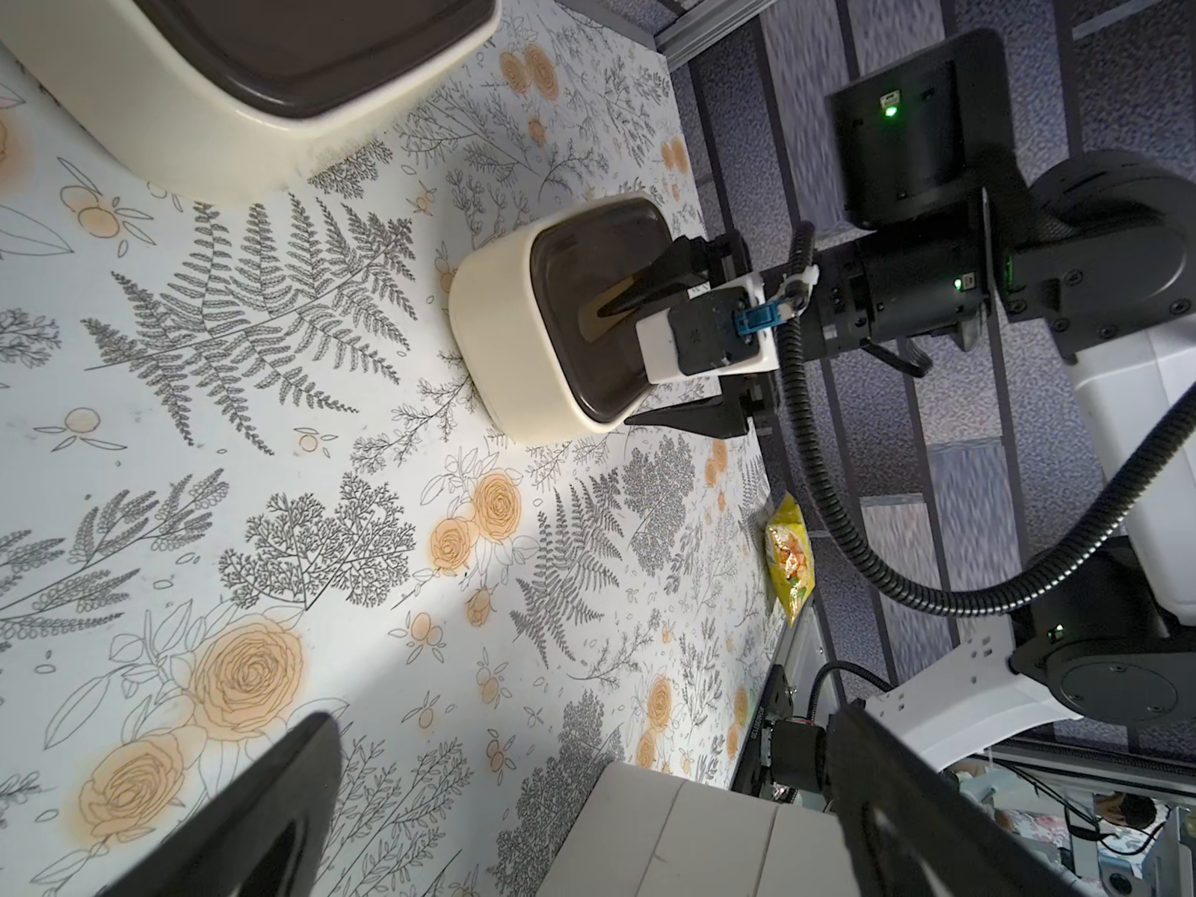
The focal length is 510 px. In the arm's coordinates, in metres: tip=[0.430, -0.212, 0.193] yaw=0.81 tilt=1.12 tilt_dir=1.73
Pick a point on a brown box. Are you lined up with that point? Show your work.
Brown box: at (496, 332)
Where the gripper would land if lowered vertically: (240, 680)
Error right in the picture ~ 0.075 m
Error up in the picture ~ 0.159 m
Picture right, in the arm's axes = (cos(yaw), sin(yaw)) = (cos(0.81), sin(0.81)) = (0.689, 0.724)
Picture up, in the arm's axes = (-sin(yaw), cos(yaw)) = (-0.724, 0.689)
Move = error right * picture right + error up * picture up = 0.075 * (0.689, 0.724) + 0.159 * (-0.724, 0.689) = (-0.063, 0.164) m
Goal = tip + move = (0.430, -0.212) + (-0.063, 0.164) = (0.367, -0.048) m
Distance to move = sqrt((-0.063)**2 + 0.164**2) = 0.176 m
Lined up (within 0.02 m)? 0.176 >= 0.02, so no
